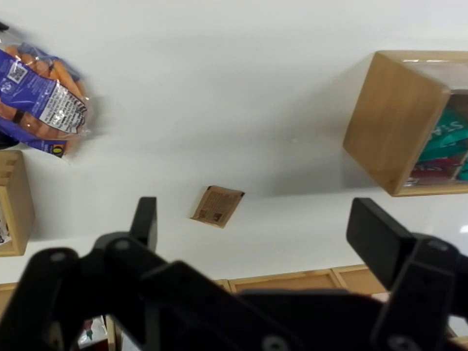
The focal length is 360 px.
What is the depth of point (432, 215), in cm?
50.8
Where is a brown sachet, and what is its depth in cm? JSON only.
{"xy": [217, 206], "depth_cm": 44.2}
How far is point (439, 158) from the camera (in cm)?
34.5
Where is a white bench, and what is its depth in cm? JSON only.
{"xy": [182, 63], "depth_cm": 33.1}
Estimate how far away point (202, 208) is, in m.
0.44
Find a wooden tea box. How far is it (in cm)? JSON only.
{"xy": [396, 122], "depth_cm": 33.4}
